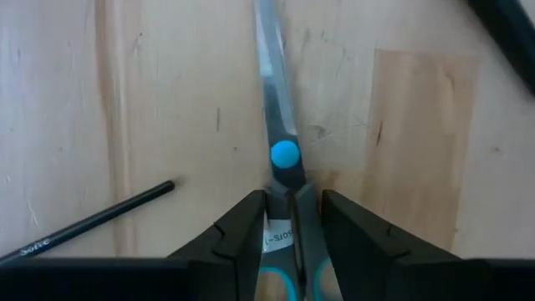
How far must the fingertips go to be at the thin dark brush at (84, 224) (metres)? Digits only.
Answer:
0.083
